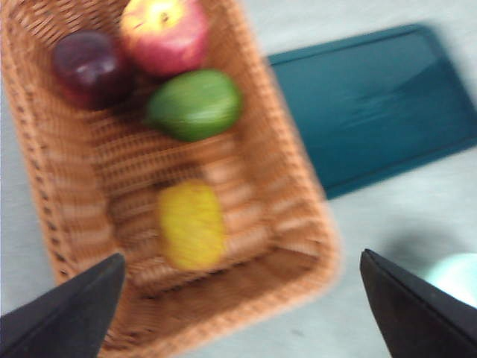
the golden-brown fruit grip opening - 5 cm.
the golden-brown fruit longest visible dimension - 7 cm.
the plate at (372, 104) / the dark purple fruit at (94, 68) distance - 28 cm.
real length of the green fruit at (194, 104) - 8 cm.
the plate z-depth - 37 cm.
